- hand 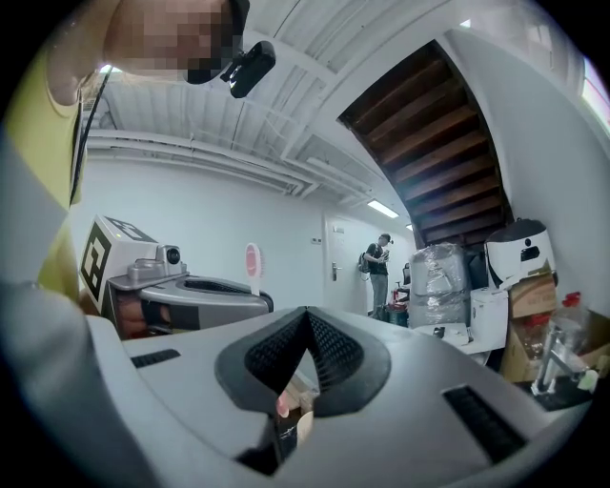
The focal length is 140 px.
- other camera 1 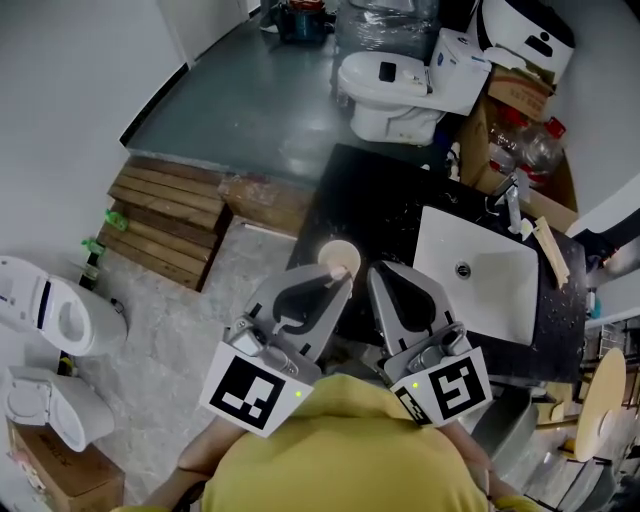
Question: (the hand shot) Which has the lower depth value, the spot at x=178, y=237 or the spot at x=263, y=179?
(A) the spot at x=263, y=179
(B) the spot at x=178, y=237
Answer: B

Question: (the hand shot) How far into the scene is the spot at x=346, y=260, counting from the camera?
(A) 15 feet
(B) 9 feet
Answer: B

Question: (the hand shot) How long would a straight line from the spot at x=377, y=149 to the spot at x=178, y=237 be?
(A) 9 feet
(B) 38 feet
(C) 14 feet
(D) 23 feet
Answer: A

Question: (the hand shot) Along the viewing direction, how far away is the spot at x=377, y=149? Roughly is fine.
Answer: 5 feet

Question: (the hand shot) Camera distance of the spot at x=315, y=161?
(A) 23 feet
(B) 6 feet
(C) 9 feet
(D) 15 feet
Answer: B

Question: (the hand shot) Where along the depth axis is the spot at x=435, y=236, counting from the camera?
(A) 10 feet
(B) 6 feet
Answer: B

